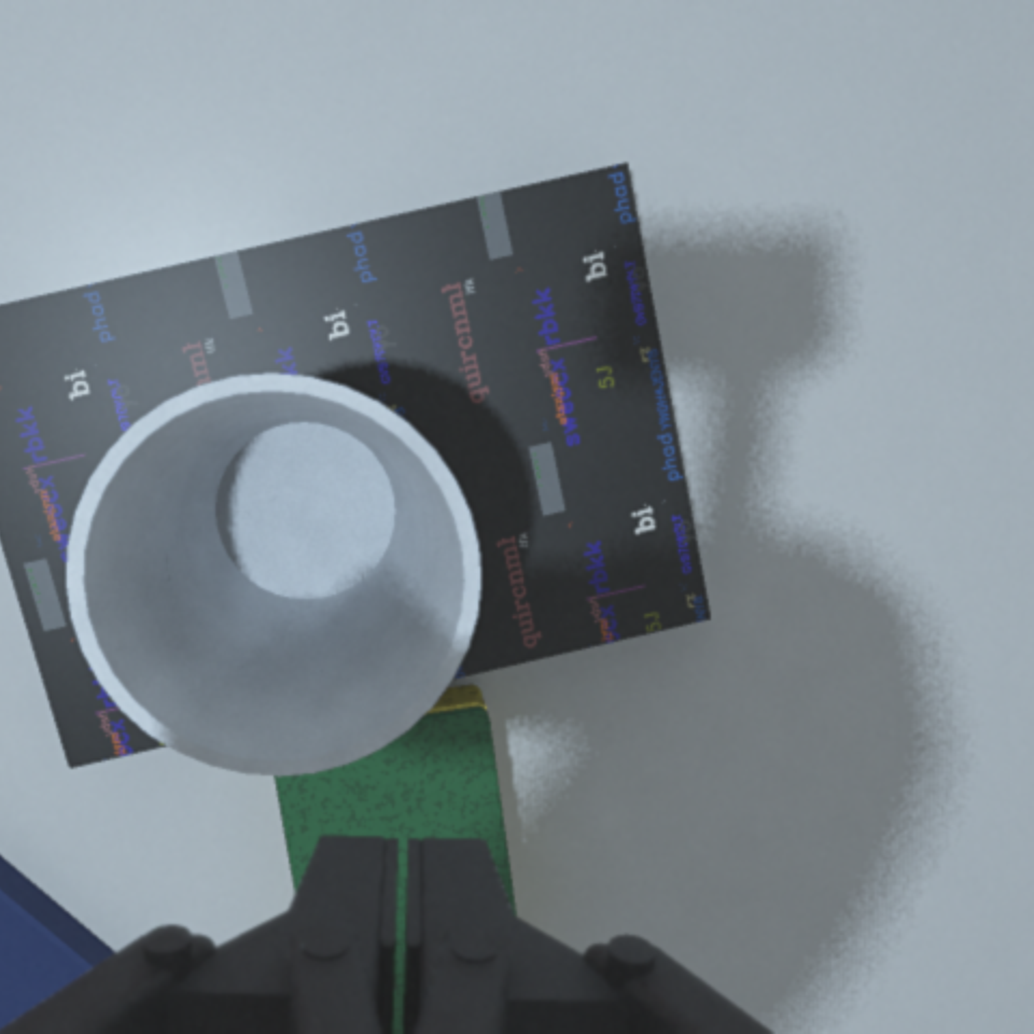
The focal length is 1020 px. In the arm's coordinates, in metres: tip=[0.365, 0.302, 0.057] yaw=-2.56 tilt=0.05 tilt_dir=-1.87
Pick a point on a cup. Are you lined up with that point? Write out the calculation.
Cup: pixel (272, 574)
Spot straight below the gripper: (391, 692)
Gap right in the picture ≈ -0.031 m
Gap up in the picture ≈ 0.008 m
Picture right, in the arm's axes = (cos(yaw), sin(yaw)) = (cos(-2.56), sin(-2.56)) = (-0.836, -0.549)
Picture up, in the arm's axes = (-sin(yaw), cos(yaw)) = (0.549, -0.836)
Move = gap right · picture right + gap up · picture up = -0.031 · (-0.836, -0.549) + 0.008 · (0.549, -0.836) = (0.030, 0.010) m
Goal = tip + move = (0.365, 0.302) + (0.030, 0.010) = (0.395, 0.312) m
Distance to move = √(0.030² + 0.010²) = 0.032 m
Lined up (within 0.02 m)? 0.032 ≥ 0.02, so no
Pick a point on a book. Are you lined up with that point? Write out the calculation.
Book: pixel (412, 328)
Spot straight below the gripper: (391, 692)
Gap right in the picture ≈ 0.006 m
Gap up in the picture ≈ 0.074 m
Picture right, in the arm's axes = (cos(yaw), sin(yaw)) = (cos(-2.56), sin(-2.56)) = (-0.836, -0.549)
Picture up, in the arm's axes = (-sin(yaw), cos(yaw)) = (0.549, -0.836)
Move = gap right · picture right + gap up · picture up = 0.006 · (-0.836, -0.549) + 0.074 · (0.549, -0.836) = (0.036, -0.065) m
Goal = tip + move = (0.365, 0.302) + (0.036, -0.065) = (0.401, 0.237) m
Distance to move = √(0.036² + (-0.065)²) = 0.074 m
Lined up (within 0.02 m)? 0.074 ≥ 0.02, so no
